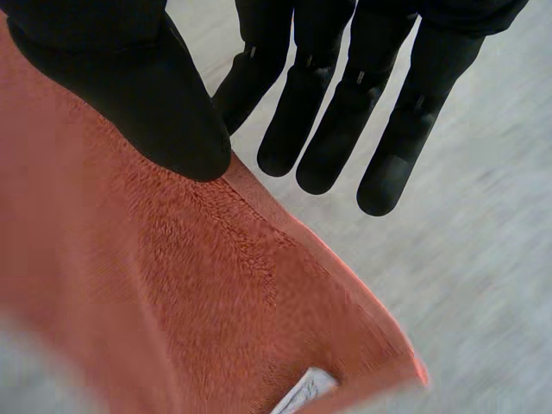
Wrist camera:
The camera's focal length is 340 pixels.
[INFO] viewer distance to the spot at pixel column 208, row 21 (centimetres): 64
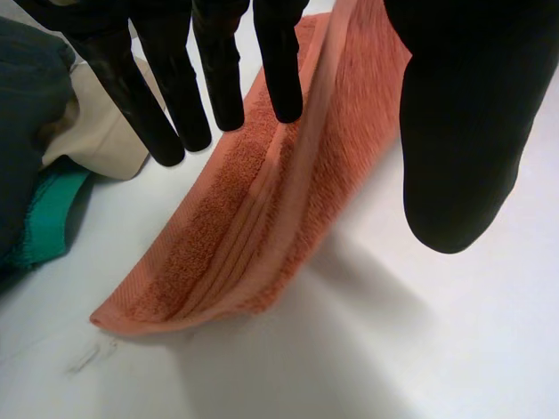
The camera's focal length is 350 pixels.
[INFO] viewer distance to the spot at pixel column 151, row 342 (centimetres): 17
